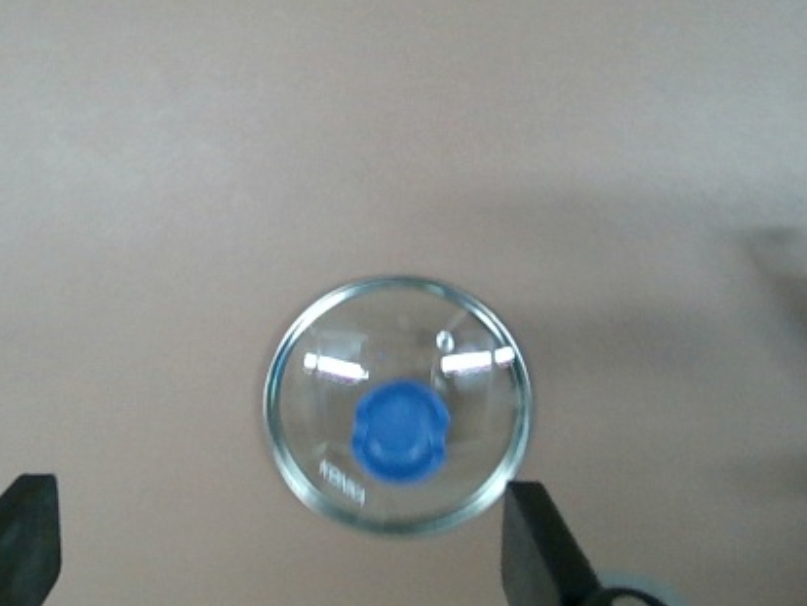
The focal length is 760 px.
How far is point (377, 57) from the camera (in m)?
0.479
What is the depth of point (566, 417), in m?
0.491
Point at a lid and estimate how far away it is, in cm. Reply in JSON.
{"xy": [398, 408], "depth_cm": 43.9}
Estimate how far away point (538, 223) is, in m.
0.483
